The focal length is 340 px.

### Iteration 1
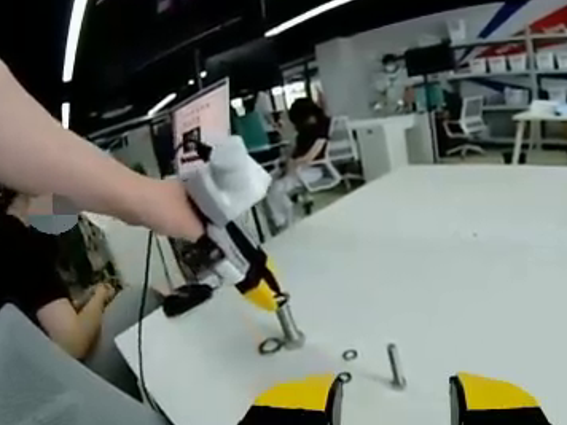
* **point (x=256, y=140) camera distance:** 2.23 m.
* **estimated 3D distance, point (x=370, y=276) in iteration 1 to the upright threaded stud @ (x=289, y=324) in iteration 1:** 0.20 m.

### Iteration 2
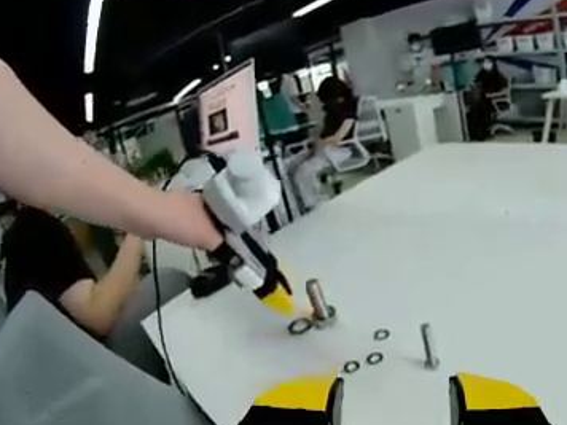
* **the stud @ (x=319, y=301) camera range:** 0.42 m.
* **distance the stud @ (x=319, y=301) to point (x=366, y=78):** 6.17 m.
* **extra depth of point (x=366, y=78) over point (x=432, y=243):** 5.28 m.
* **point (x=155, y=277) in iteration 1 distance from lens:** 2.07 m.

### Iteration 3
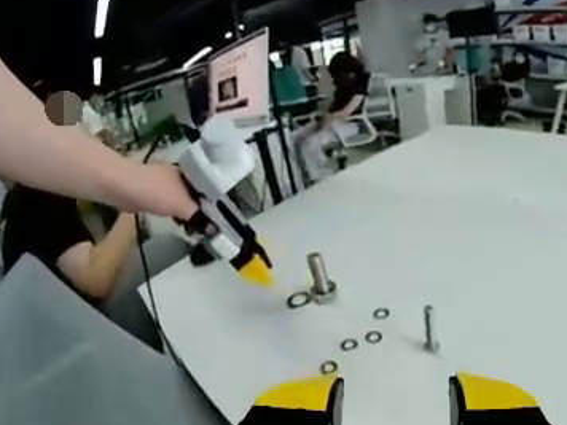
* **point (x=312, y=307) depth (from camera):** 0.43 m.
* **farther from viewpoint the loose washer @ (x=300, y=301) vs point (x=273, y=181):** Point (x=273, y=181).

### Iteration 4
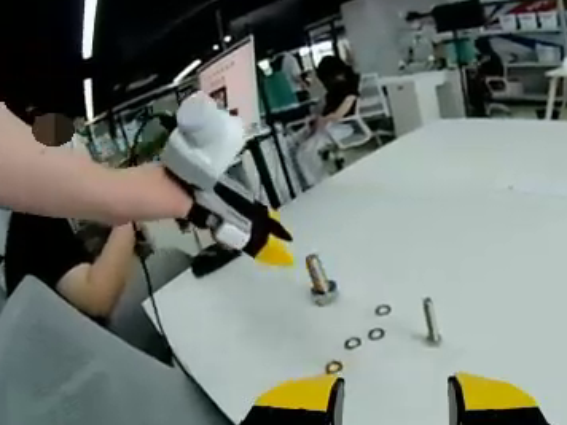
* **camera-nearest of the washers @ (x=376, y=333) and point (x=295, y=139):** The washers @ (x=376, y=333).
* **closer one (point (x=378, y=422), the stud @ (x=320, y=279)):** Point (x=378, y=422).
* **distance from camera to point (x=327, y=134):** 2.56 m.
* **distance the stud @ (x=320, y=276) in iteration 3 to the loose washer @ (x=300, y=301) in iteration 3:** 0.06 m.
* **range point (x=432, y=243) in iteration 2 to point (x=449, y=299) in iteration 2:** 0.17 m.
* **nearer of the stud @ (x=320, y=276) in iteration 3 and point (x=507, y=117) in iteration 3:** The stud @ (x=320, y=276) in iteration 3.
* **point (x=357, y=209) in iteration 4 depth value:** 0.67 m.
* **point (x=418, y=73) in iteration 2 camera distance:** 4.68 m.
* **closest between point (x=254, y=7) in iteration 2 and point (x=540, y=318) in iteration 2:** Point (x=540, y=318) in iteration 2.
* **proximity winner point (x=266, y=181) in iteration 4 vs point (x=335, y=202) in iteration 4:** Point (x=335, y=202) in iteration 4.
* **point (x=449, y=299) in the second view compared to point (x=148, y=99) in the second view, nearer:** Point (x=449, y=299) in the second view.
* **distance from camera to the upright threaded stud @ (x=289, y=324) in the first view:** 0.43 m.
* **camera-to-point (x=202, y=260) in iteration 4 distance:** 0.65 m.
